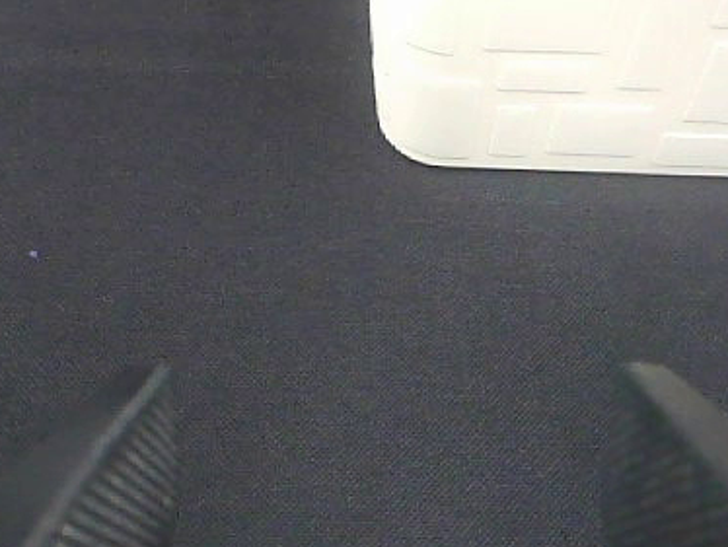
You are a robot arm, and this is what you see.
* **depth of point (464, 22):** 35.8 centimeters
* **real distance point (723, 65) to point (88, 148):** 27.8 centimeters
* **depth order point (505, 67) vs point (14, 518) - farther:** point (505, 67)
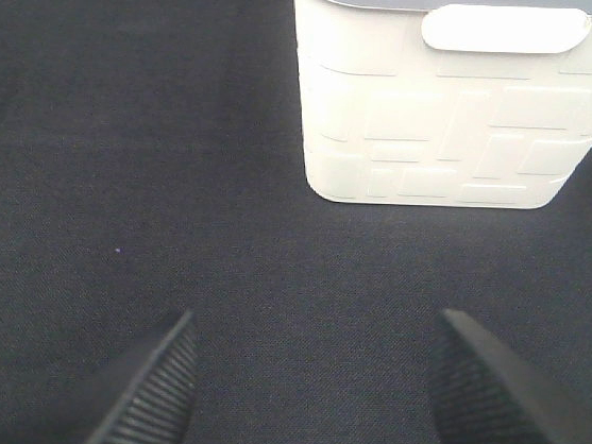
* **depth of the black mat near (134, 134):** 49.5 centimeters
* **real distance point (565, 411) to the white bin near (441, 123):** 29.7 centimeters
* **depth order point (64, 116) vs the white bin near (441, 123) - farther:** point (64, 116)
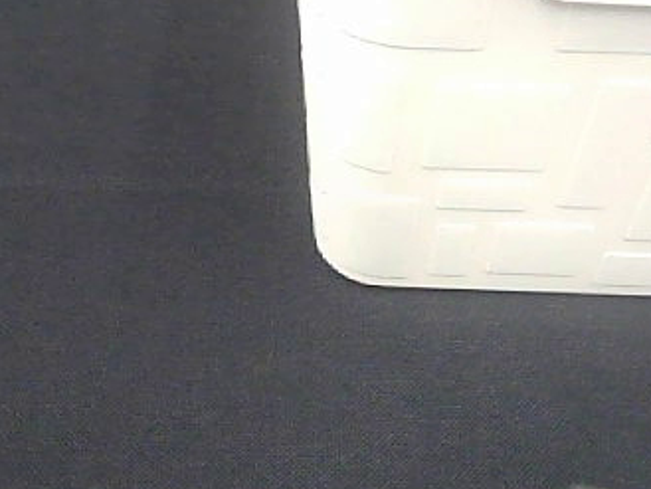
* **depth of the white bin near (564, 139):** 36.5 centimeters
* **real distance the white bin near (564, 139) to point (186, 157):** 20.8 centimeters
* **depth order point (135, 123) vs point (503, 171) - farther:** point (135, 123)
